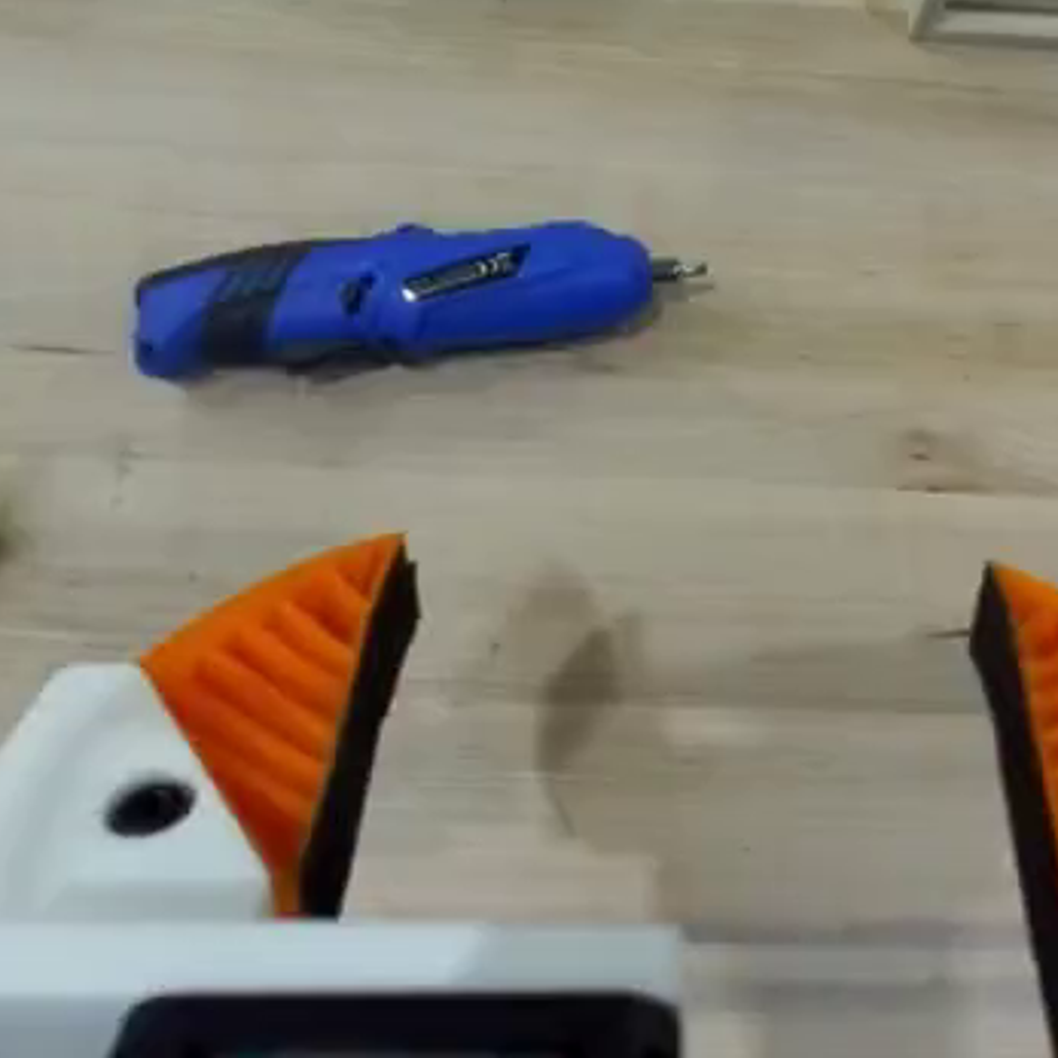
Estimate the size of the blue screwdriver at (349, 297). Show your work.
Real size ~ 22.9 cm
Edges: (138, 314), (703, 271)
Apparent size = sqrt((703 - 138)**2 + (314 - 271)**2) = 567 px
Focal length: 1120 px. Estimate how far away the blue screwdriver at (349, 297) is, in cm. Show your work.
Distance = focal length * real size / apparent size = 1120 * 22.9 / 567 = 45.2 cm
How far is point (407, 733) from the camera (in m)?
0.44
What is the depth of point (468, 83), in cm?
50.5
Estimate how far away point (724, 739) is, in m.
0.45
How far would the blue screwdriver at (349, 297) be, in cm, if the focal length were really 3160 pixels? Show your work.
Distance = focal length * real size / apparent size = 3160 * 22.9 / 567 = 127.6 cm
